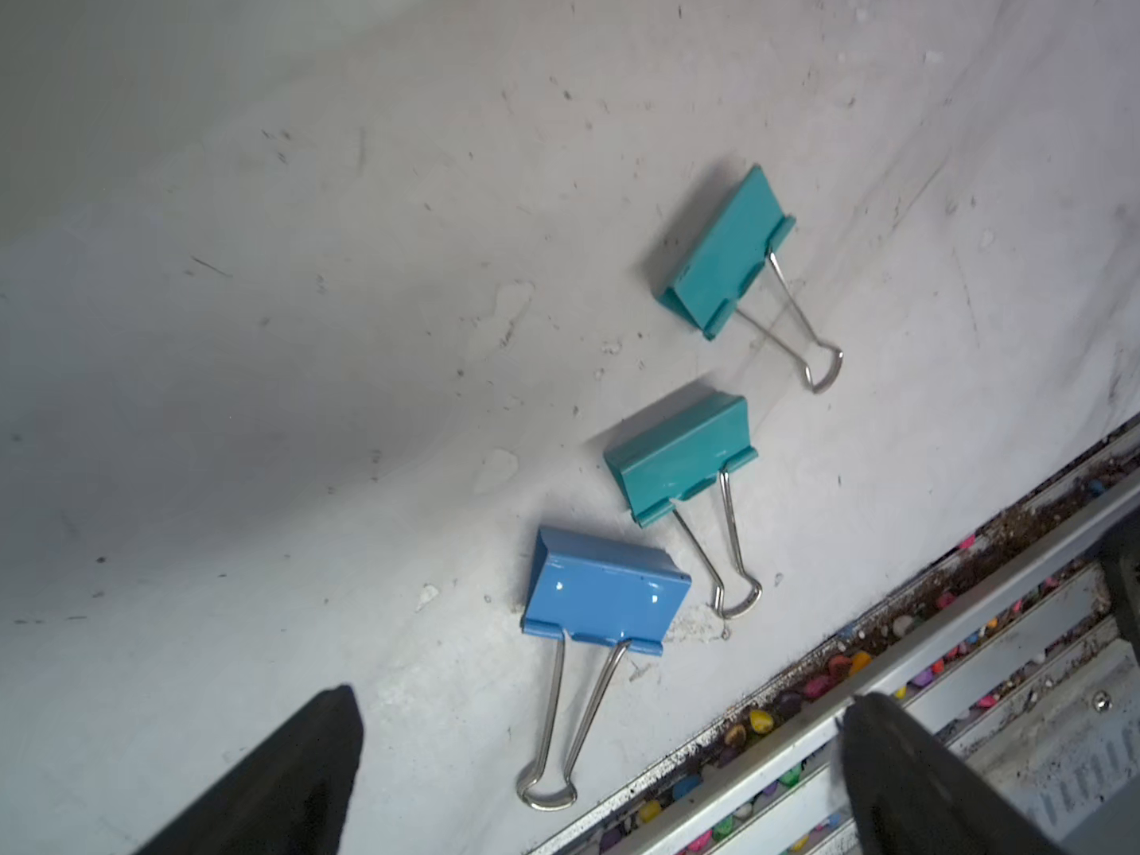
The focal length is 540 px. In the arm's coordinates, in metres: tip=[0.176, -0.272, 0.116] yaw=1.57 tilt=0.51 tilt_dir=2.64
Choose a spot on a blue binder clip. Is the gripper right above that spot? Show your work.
Blue binder clip: pixel (605, 588)
Going straight down, the gripper lands at: (547, 580)
Gap right in the picture ≈ 0.019 m
Gap up in the picture ≈ -0.004 m
Picture right, in the arm's axes = (cos(yaw), sin(yaw)) = (cos(1.57), sin(1.57)) = (0.001, 1.000)
Picture up, in the arm's axes = (-sin(yaw), cos(yaw)) = (-1.000, 0.001)
Move = gap right × picture right + gap up × picture up = 0.019 × (0.001, 1.000) + (-0.004) × (-1.000, 0.001) = (0.004, 0.019) m
Target = tip + move = (0.176, -0.272) + (0.004, 0.019) = (0.180, -0.253) m
Distance to move = √(0.004² + 0.019²) = 0.019 m
Lined up (within 0.02 m)? 0.019 < 0.02, so yes
